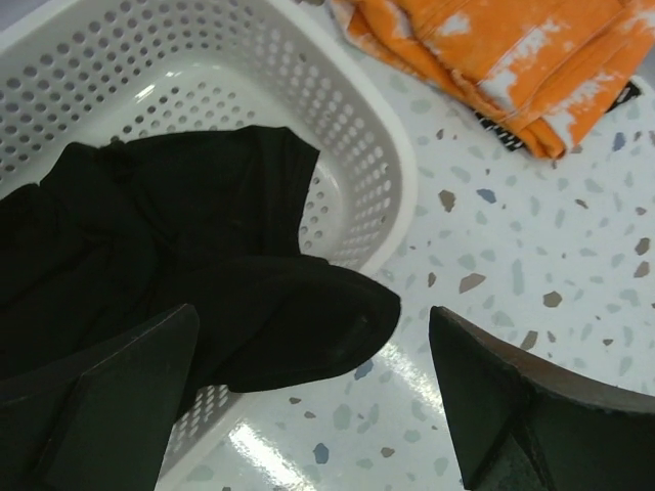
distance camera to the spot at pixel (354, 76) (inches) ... 9.8
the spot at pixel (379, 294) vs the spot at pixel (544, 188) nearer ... spot at pixel (379, 294)
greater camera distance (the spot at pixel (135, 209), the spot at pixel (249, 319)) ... spot at pixel (135, 209)
